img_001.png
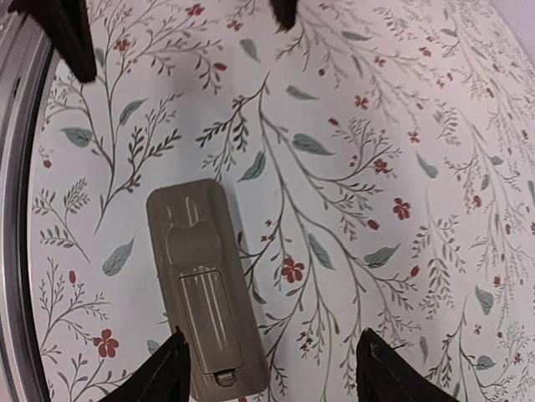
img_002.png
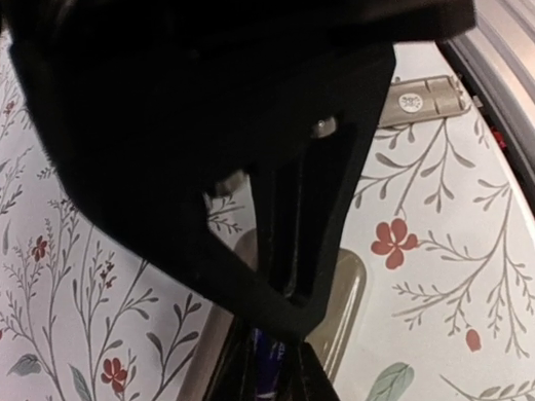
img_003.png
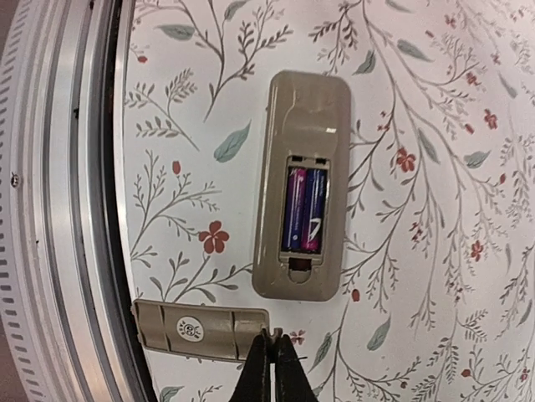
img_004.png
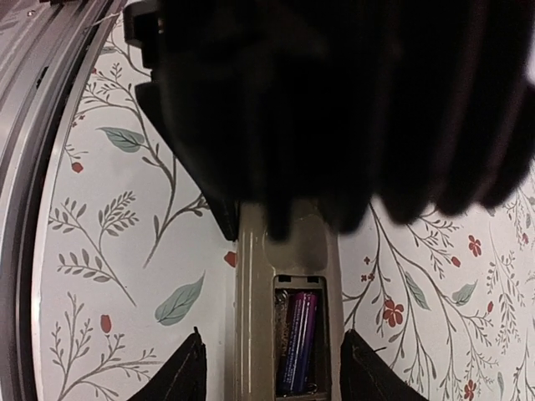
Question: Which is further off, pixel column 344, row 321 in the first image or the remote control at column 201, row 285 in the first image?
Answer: Pixel column 344, row 321 in the first image.

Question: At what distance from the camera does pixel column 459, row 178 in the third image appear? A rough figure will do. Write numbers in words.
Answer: One hundred seventy-one millimetres.

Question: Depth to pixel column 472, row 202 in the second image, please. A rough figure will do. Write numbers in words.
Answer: One hundred twenty-five millimetres.

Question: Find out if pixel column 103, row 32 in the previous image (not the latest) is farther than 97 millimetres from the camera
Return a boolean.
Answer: True

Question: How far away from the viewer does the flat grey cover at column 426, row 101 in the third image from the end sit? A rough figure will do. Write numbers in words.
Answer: One hundred forty-six millimetres.

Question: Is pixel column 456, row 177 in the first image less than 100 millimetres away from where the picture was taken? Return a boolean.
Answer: False

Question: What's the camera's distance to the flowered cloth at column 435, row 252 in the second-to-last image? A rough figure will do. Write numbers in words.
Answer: One hundred sixty-seven millimetres.

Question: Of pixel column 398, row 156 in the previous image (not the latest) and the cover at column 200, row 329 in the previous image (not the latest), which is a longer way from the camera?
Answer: Pixel column 398, row 156 in the previous image (not the latest).

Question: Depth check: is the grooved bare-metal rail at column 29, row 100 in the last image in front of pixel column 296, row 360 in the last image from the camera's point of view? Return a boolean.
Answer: False

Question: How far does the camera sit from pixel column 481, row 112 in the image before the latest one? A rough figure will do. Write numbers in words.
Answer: One hundred seventy-five millimetres.

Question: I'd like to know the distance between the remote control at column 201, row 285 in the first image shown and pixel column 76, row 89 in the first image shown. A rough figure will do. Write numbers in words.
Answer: One hundred eighty-nine millimetres.

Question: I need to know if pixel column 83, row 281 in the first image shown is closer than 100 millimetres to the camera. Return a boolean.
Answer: False

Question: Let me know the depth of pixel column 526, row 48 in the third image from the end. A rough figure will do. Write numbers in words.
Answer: One hundred forty-four millimetres.

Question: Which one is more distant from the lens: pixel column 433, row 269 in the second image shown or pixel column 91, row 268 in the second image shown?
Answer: Pixel column 91, row 268 in the second image shown.

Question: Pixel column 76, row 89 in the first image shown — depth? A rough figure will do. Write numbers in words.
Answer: One hundred eighty-eight millimetres.

